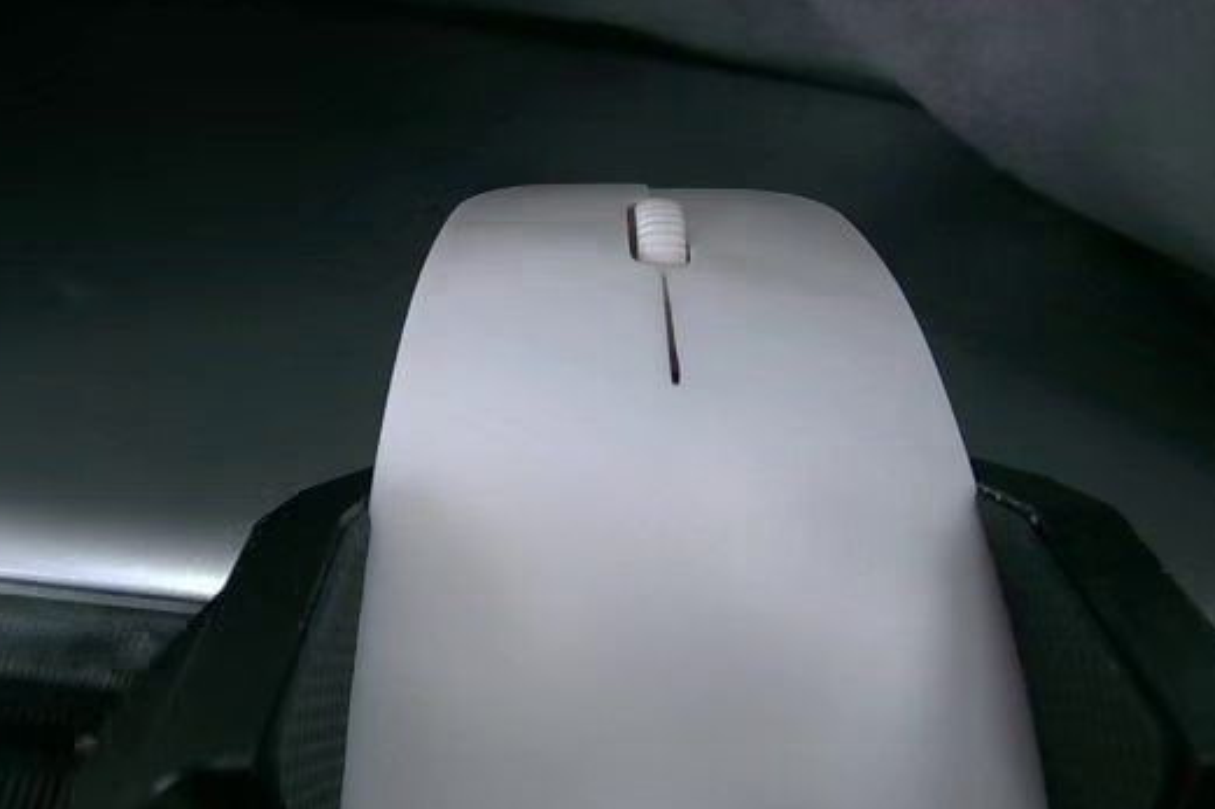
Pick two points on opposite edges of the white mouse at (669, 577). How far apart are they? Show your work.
True size ≈ 5.4 cm
Edges: (367, 577), (994, 577)
Size in the image = 994 - 367 = 627 px
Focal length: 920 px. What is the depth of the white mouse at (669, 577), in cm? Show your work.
Distance = focal length × true size / size in the image = 920 × 5.4 / 627 = 7.9 cm
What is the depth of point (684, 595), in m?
0.076
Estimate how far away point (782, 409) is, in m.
0.087
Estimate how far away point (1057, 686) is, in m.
0.070
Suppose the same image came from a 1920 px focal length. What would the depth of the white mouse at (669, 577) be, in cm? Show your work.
Distance = focal length × true size / size in the image = 1920 × 5.4 / 627 = 16.5 cm
